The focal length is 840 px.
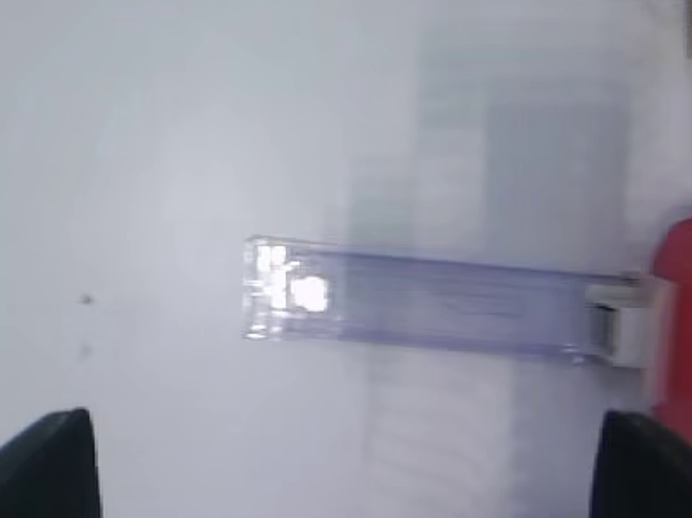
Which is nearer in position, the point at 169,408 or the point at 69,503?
the point at 69,503

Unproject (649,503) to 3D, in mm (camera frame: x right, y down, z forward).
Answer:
(35, 28, 99)

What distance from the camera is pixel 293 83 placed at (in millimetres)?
316

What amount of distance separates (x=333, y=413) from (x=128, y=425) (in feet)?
0.269

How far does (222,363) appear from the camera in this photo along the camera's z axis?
0.331 metres

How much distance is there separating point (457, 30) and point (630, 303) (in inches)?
4.58

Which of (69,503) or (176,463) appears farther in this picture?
(176,463)

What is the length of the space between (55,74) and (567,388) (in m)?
0.228

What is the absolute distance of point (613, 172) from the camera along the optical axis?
1.031 ft

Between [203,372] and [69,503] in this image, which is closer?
[69,503]

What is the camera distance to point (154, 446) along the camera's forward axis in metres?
0.337

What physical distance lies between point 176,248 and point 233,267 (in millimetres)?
23

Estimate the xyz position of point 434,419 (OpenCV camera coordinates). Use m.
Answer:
(0.035, 0.062, 0.330)

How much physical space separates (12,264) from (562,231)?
21.2 cm

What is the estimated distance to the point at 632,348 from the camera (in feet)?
0.914

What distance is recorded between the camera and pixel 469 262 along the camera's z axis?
0.321 meters

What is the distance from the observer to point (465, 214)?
31.9cm

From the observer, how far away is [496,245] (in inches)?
12.57

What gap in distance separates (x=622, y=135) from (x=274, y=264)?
0.139 meters

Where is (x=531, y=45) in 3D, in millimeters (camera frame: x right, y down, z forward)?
(68, -78, 310)

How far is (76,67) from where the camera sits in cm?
31.8
